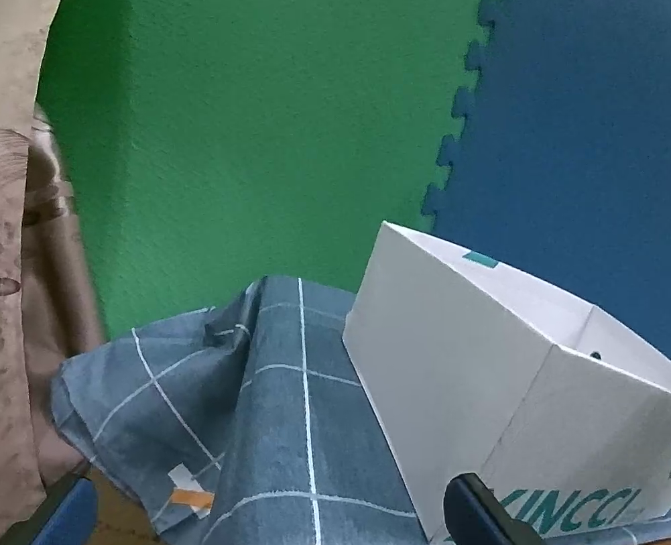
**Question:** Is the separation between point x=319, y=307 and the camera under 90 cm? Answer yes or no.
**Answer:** Yes

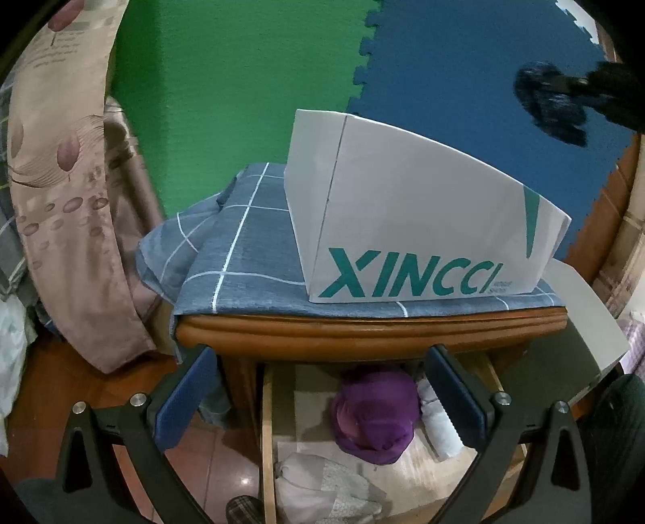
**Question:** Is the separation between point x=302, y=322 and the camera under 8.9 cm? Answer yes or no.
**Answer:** No

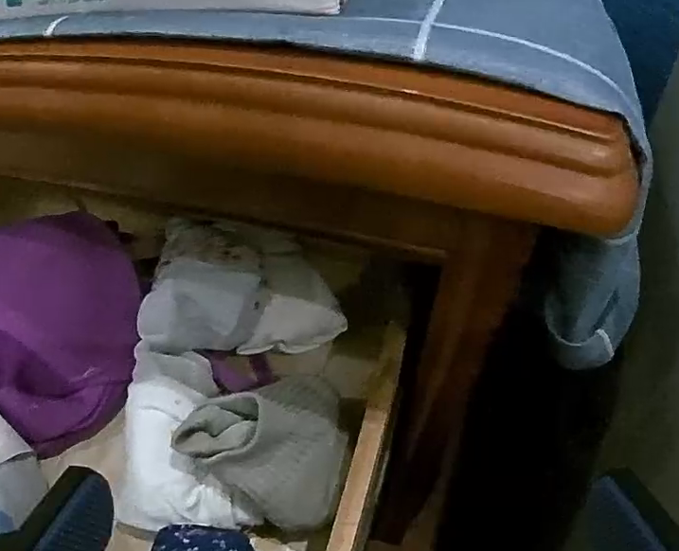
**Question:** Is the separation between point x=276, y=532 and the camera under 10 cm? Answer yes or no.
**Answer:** No

